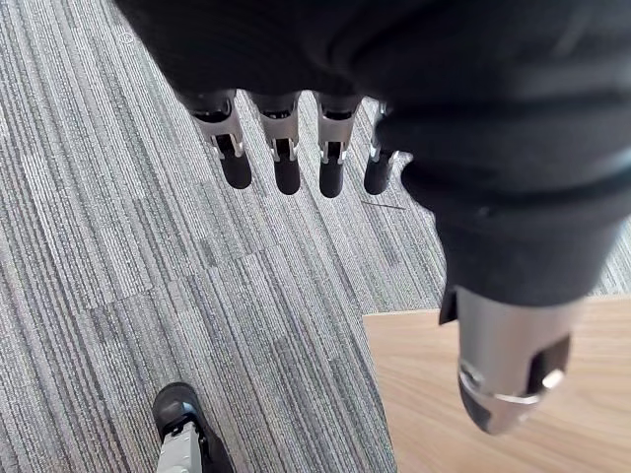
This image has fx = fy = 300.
The picture puts the spot at pixel (467, 298) at a depth of 5.9 cm.
For the spot at pixel (69, 437) versus the spot at pixel (33, 25), closer to the camera is the spot at pixel (69, 437).
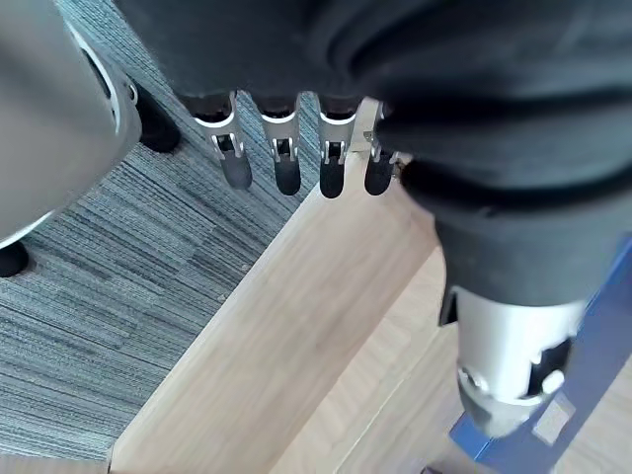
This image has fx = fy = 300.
The picture puts the spot at pixel (584, 326) at a depth of 30.2 cm.
For the spot at pixel (499, 336) versus the spot at pixel (186, 229), closer to the camera is the spot at pixel (499, 336).
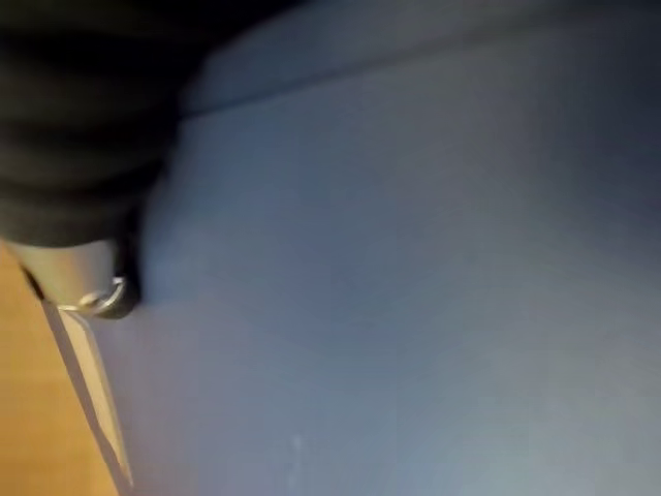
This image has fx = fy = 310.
The picture puts the spot at pixel (340, 336) at a depth of 7.0 cm.
For the spot at pixel (290, 446) versus the spot at pixel (349, 293), closer to the camera is the spot at pixel (349, 293).
